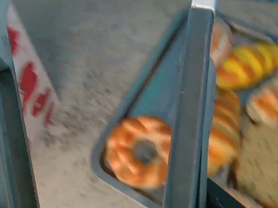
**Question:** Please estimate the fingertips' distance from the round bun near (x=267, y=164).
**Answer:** That's about 0.420m.

